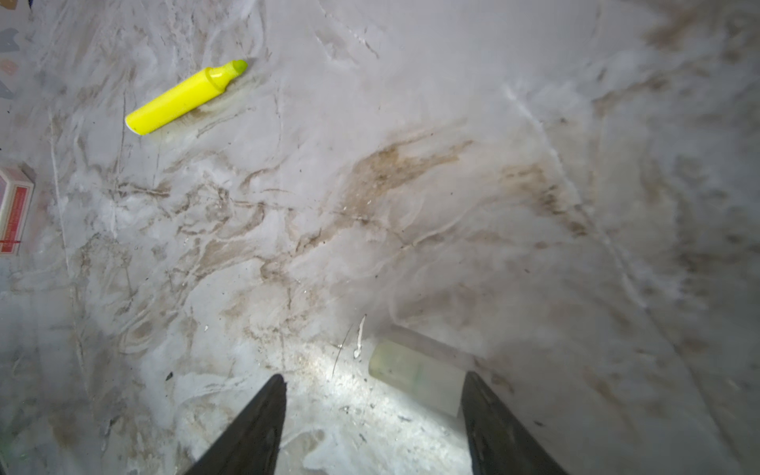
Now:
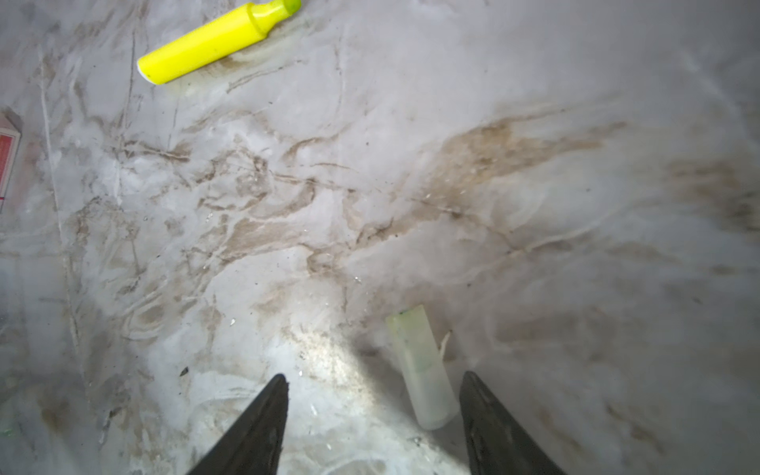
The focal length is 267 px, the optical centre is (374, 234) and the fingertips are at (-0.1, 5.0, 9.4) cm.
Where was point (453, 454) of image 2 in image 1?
[372, 416]
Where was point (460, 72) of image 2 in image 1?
[362, 110]
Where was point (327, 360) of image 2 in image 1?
[278, 350]
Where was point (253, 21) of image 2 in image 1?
[211, 80]
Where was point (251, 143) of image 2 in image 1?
[215, 177]
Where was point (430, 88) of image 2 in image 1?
[342, 124]
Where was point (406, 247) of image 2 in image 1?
[331, 250]
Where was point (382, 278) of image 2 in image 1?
[315, 278]
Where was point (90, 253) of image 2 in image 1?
[92, 282]
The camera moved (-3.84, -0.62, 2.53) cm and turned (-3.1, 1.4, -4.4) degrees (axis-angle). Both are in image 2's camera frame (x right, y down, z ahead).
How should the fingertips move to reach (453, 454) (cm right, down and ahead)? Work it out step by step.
In image 1: (372, 416)
Lens distortion: small
With the camera's turn undone = (372, 416) rotated by (3.1, -1.4, 4.4) degrees = (353, 395)
Parallax in x = 353 - 453 = -100 px
Pixels from centre = 353 - 374 = -21 px
Depth = (focal length · move right - pixels from centre · move ahead) / parallax = (267 · (-3.84) - (-21) · 2.53) / (-100) = (-1025.28 - (-53.13)) / (-100) = -972.15 / (-100) = 9.7 cm
Right of the camera ≈ 2.9 cm
Down from the camera ≈ 7.4 cm
From the fingertips = (right, down, depth) - fingertips = (2.9, 7.4, 9.7) - (-0.1, 5.0, 9.4) = (3.0, 2.4, 0.3) cm
Between the fingers? no
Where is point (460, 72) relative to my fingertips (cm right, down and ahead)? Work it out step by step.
In image 1: (362, 110)
Lens distortion: small
With the camera's turn undone = (362, 110) rotated by (3.1, -1.4, 4.4) degrees = (365, 91)
Parallax in x = 365 - 460 = -95 px
Pixels from centre = 365 - 374 = -9 px
Depth = (focal length · move right - pixels from centre · move ahead) / parallax = (267 · (-3.84) - (-9) · 2.53) / (-95) = (-1025.28 - (-22.77)) / (-95) = -1002.51 / (-95) = 10.6 cm
Right of the camera ≈ 3.4 cm
Down from the camera ≈ -6.1 cm
From the fingertips = (right, down, depth) - fingertips = (3.4, -6.1, 10.6) - (-0.1, 5.0, 9.4) = (3.5, -11.1, 1.2) cm
Between the fingers? no
